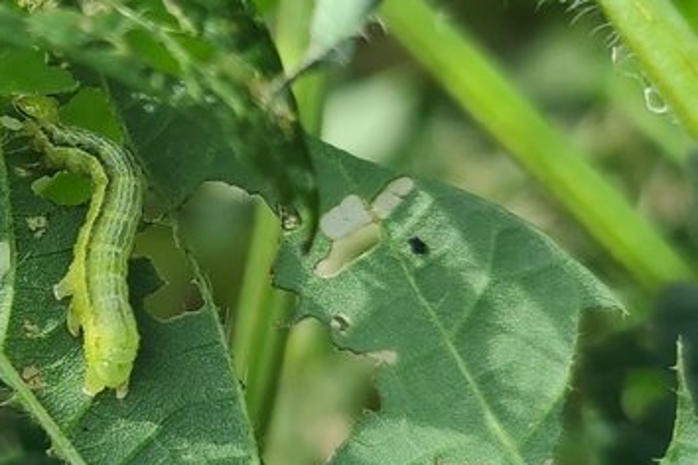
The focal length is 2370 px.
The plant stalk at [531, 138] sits 0.27 meters from the camera.
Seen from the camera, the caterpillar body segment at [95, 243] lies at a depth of 0.21 meters.
